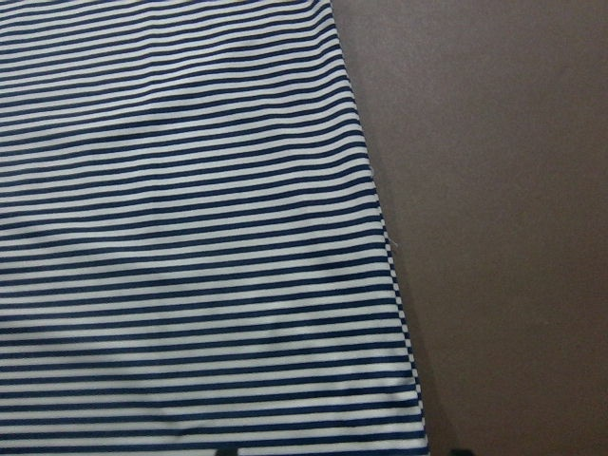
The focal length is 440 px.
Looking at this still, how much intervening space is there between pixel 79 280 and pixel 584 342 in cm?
25.0

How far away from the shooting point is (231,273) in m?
0.224

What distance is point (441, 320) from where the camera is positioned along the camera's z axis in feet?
0.662

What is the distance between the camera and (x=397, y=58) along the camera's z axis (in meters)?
0.238

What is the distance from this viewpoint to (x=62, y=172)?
0.266 m

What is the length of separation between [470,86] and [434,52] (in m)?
0.027

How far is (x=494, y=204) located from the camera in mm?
210

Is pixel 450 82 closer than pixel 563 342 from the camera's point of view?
No

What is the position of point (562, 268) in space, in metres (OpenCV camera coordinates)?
(0.116, 0.019, 0.198)

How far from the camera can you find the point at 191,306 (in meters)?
0.224

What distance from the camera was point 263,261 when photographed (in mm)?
223

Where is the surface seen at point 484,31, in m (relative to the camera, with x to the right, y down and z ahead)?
(0.095, -0.103, 0.232)

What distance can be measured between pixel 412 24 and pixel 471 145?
0.078 metres

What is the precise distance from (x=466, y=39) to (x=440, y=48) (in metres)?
0.015

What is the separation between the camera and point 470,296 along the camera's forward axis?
201 mm

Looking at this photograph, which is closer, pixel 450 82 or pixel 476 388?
pixel 476 388

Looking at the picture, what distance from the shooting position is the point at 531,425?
0.185 metres

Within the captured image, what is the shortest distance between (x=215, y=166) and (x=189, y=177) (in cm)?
1.6

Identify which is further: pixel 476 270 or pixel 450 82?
pixel 450 82

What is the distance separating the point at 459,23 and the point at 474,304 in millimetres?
149

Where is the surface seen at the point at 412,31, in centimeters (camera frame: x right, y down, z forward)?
(5.9, -10.6, 23.9)
